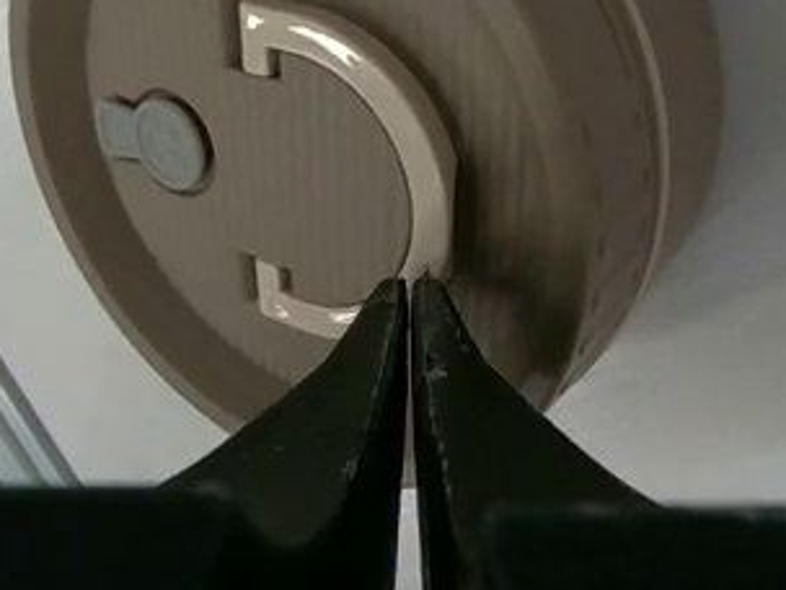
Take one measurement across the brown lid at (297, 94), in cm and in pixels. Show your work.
Physical span ≈ 12.3 cm
Edge pixels: (22, 111), (713, 70)
Span in pixels = √((713 − 22)² + (111 − 70)²) = 692 px
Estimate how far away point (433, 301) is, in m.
0.137
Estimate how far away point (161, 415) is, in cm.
30.6
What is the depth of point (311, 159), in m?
0.154
